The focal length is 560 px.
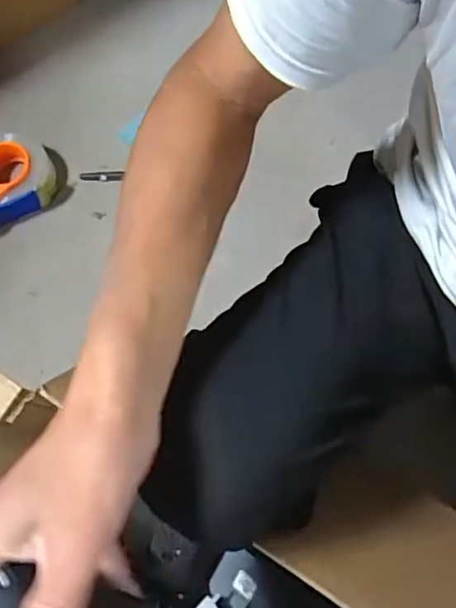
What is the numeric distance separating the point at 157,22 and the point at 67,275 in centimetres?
50.6

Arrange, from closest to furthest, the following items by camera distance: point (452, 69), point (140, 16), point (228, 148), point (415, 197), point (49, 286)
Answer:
point (452, 69), point (228, 148), point (415, 197), point (49, 286), point (140, 16)

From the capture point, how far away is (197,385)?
1.225ft

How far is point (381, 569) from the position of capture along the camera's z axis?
473mm

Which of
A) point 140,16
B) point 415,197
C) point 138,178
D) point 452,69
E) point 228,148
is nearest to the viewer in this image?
point 452,69

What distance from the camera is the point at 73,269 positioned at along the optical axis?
0.894 metres

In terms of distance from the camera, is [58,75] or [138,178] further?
[58,75]

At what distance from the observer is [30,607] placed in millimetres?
278

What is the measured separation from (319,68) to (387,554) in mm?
390

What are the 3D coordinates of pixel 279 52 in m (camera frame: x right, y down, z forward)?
(0.029, -0.144, 0.308)

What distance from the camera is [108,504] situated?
280 millimetres

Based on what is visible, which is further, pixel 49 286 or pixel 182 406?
pixel 49 286

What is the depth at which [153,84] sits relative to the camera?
1.082 m

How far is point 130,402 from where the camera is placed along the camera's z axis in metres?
0.297

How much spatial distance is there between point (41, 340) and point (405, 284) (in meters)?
0.581

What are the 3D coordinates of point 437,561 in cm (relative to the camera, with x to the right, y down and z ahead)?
(17.9, 21.7, 52.1)

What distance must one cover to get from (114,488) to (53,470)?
1.22 inches

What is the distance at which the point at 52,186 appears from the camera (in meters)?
0.882

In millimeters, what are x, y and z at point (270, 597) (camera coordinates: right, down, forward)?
(36, 249, 522)

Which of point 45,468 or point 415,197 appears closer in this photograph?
point 45,468

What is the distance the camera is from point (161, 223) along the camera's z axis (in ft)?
1.118

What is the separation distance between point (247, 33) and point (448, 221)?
9.59 inches

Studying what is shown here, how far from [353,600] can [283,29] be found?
377 millimetres
